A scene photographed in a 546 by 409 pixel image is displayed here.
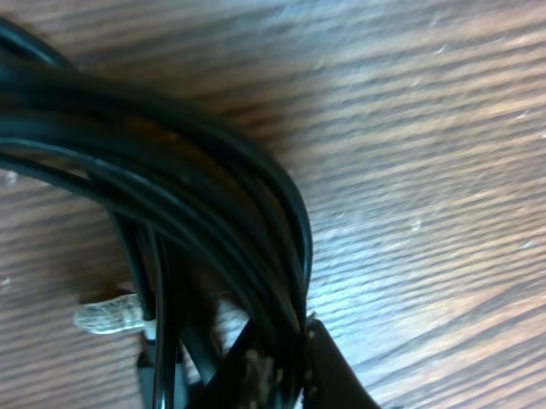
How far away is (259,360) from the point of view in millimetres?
73

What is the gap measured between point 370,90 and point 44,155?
0.074 metres

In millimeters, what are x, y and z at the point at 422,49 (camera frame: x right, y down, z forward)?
(35, -36, 84)

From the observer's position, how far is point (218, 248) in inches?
3.33

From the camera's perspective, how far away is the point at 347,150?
90 millimetres

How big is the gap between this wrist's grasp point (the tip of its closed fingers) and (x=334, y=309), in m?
0.018

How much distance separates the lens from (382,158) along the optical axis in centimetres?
9.2

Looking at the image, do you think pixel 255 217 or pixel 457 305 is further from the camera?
pixel 457 305

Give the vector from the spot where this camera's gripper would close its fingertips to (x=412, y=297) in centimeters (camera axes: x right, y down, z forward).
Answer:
(3.8, -0.6, 1.3)

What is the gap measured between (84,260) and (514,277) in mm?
123

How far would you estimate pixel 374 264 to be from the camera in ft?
0.337

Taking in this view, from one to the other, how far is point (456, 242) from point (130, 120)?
9.1 cm

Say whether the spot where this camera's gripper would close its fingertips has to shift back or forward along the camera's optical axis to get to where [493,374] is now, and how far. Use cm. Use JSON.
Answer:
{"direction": "forward", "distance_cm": 2.9}

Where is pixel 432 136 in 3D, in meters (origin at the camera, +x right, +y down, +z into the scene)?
(0.040, -0.017, 0.091)

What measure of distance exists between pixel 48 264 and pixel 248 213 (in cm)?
5.1

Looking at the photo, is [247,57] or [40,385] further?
[40,385]

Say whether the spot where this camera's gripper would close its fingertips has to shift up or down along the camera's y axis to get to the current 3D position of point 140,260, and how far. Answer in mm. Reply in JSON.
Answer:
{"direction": "up", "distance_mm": 20}

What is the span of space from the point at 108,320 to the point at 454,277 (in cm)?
9.8

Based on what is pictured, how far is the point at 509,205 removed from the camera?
0.331 ft

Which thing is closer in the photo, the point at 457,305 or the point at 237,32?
the point at 237,32

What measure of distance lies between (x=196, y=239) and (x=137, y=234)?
0.056ft

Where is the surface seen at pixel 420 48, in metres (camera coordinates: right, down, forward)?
(0.034, -0.036, 0.084)

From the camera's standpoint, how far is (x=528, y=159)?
0.097 metres

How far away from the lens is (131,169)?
0.258 feet

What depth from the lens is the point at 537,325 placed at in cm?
11.9
